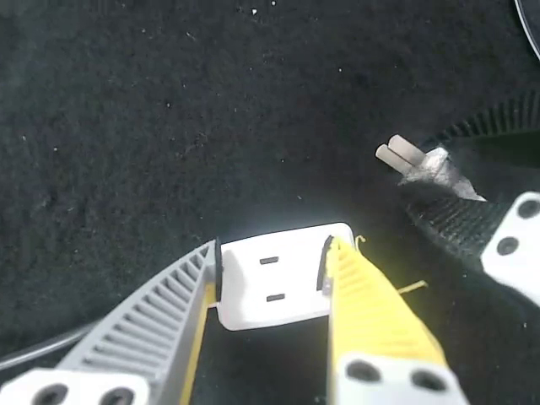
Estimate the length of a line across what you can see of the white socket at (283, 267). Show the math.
Physical span ≈ 2.9 cm
Edges: (278, 231), (293, 322)
Span in pixels = sqrt((293 - 278)^2 + (322 - 231)^2) = 92 px
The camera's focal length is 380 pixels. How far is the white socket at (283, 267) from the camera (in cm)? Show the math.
Distance from the camera = focal length * physical span / span in pixels = 380 * 2.9 / 92 = 12.0 cm
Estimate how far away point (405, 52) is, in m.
0.164
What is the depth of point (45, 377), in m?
0.071
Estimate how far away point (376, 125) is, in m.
0.157
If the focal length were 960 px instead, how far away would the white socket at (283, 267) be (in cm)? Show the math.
Distance from the camera = focal length * physical span / span in pixels = 960 * 2.9 / 92 = 30.3 cm
